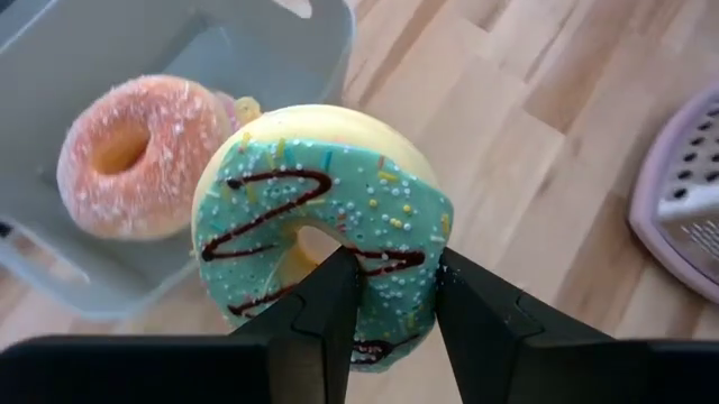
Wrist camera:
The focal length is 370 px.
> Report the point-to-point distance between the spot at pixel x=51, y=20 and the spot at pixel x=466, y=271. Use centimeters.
25.9 centimeters
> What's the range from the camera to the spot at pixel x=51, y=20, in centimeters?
20.1 centimeters
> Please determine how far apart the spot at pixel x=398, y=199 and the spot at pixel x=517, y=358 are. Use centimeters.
4.3 centimeters
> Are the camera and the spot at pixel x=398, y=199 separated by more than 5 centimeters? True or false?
true
